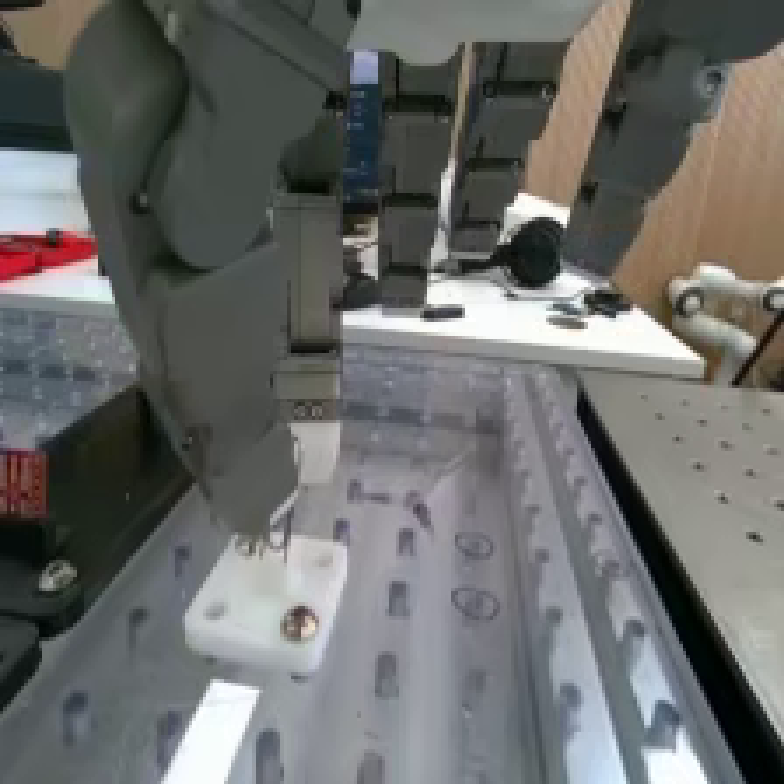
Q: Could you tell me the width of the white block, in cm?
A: 4.0 cm
